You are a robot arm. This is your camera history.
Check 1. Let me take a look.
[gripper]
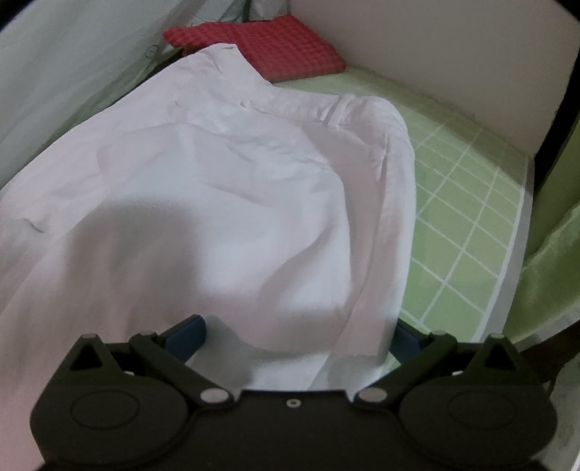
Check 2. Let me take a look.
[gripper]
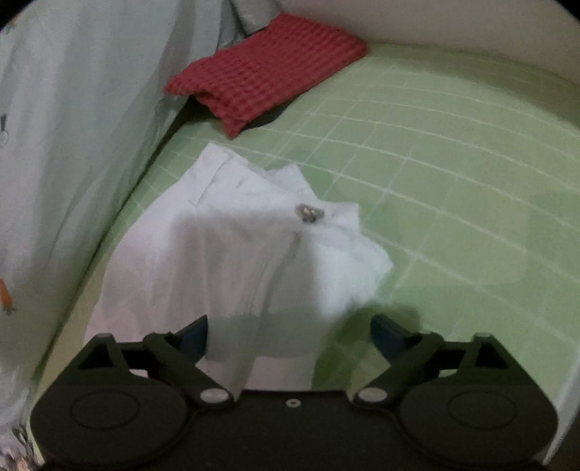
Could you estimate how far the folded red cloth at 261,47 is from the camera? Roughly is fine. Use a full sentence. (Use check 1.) The distance between the lens and the folded red cloth at 261,47 is 346mm.
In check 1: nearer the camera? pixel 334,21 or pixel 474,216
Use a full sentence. Weighing pixel 334,21 against pixel 474,216 for camera distance, the nearer is pixel 474,216.
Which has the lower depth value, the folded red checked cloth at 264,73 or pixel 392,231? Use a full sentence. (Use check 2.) Of the folded red checked cloth at 264,73 and pixel 392,231, the one in front from the camera's view is pixel 392,231.
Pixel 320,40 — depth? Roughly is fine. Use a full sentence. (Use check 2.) The camera is separated from pixel 320,40 by 331mm.
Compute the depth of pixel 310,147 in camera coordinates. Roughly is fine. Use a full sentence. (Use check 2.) In camera coordinates, pixel 310,147 has a depth of 260mm.
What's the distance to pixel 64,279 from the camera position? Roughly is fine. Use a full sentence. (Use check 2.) The camera is separated from pixel 64,279 by 359mm.
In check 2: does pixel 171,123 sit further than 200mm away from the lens yes
